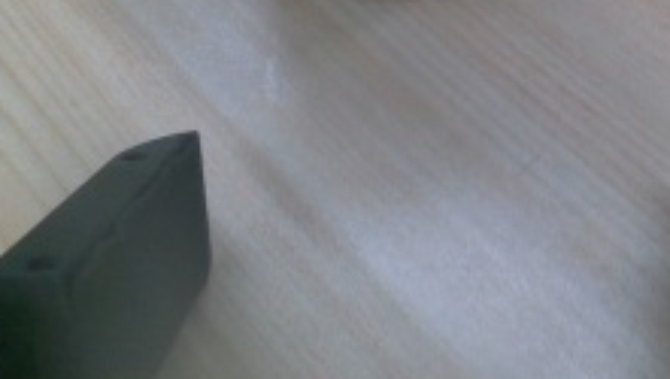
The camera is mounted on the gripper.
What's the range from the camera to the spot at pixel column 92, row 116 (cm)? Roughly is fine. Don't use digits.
Twelve centimetres

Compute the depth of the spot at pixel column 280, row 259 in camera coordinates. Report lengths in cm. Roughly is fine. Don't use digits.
Eleven centimetres

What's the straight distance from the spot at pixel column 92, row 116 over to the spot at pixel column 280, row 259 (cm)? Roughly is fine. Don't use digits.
Five centimetres

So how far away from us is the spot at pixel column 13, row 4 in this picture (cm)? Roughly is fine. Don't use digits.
Fourteen centimetres

